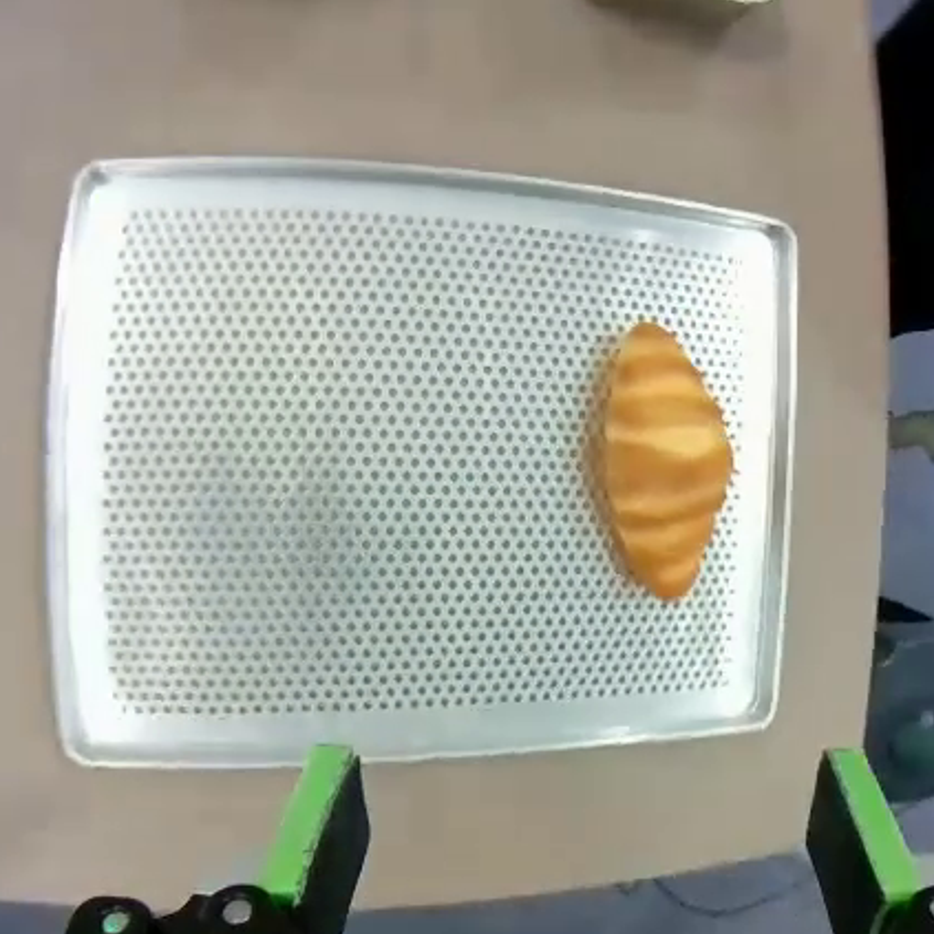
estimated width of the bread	7 centimeters
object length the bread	14 centimeters
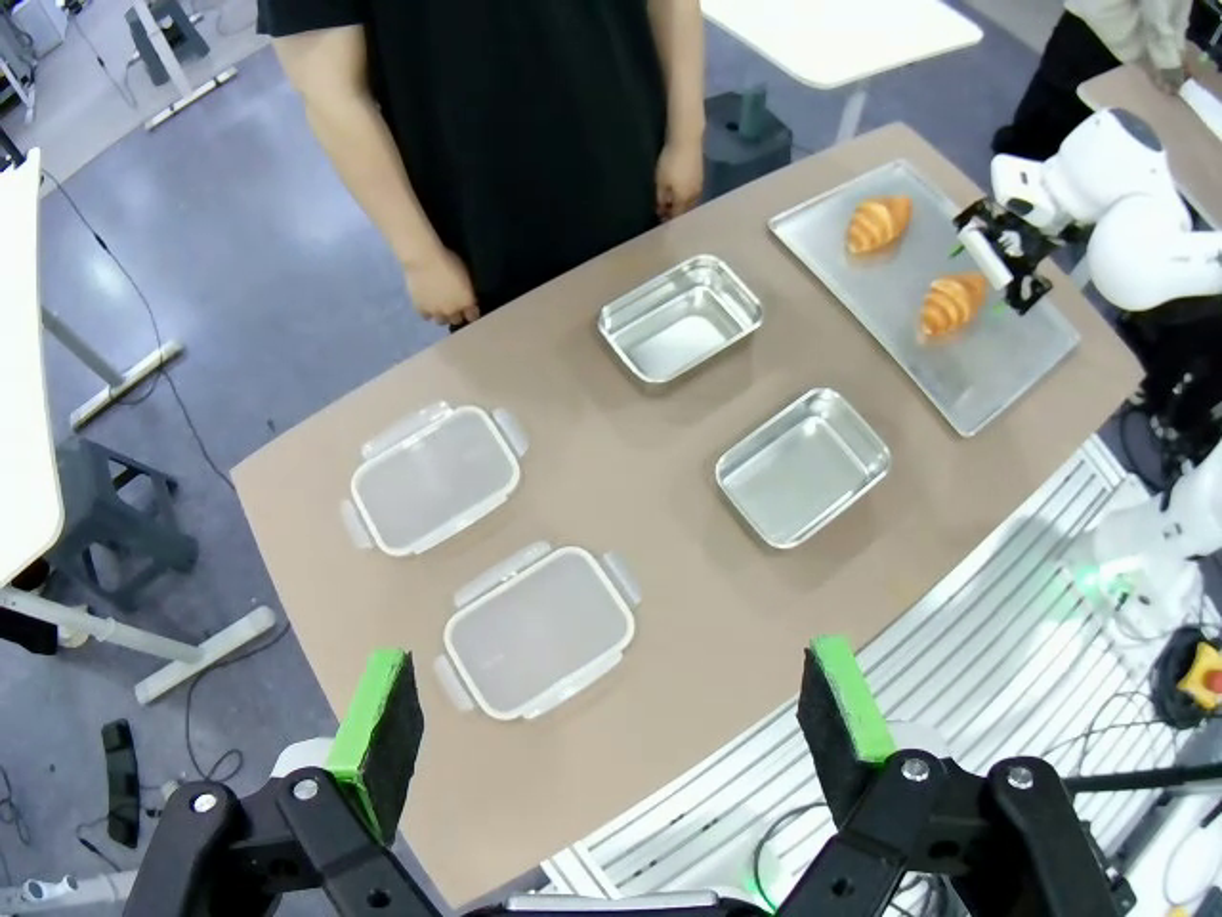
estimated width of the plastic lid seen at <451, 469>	19 centimeters
